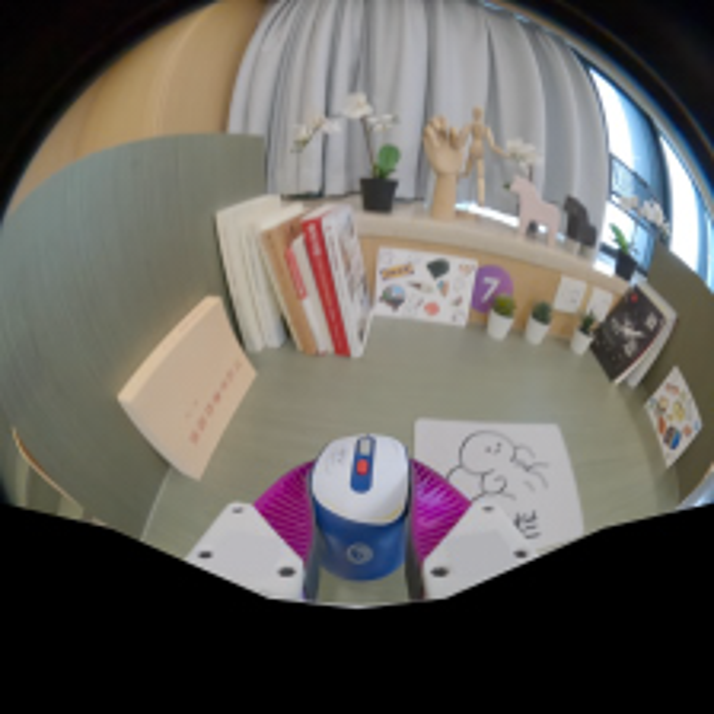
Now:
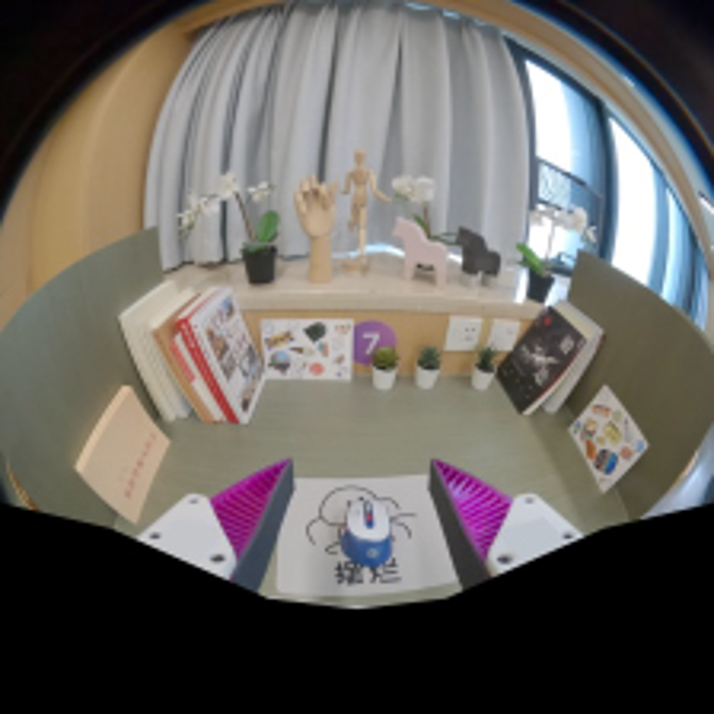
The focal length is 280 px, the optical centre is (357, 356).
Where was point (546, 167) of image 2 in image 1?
[617, 164]
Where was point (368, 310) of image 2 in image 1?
[493, 254]
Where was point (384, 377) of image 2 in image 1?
[501, 325]
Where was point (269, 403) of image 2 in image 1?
[380, 339]
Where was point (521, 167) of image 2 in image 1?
[601, 158]
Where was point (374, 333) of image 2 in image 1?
[494, 278]
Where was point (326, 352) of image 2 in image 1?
[445, 291]
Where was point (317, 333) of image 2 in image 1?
[439, 269]
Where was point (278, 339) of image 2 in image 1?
[396, 271]
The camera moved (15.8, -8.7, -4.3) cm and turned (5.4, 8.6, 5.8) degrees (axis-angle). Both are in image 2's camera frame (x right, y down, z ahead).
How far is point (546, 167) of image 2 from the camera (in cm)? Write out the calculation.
In image 1: (617, 164)
Lens distortion: too large to triangulate
Estimated depth ≈ 80.5 cm
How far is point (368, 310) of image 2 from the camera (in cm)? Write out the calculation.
In image 1: (493, 254)
Lens distortion: too large to triangulate
Estimated depth ≈ 60.8 cm
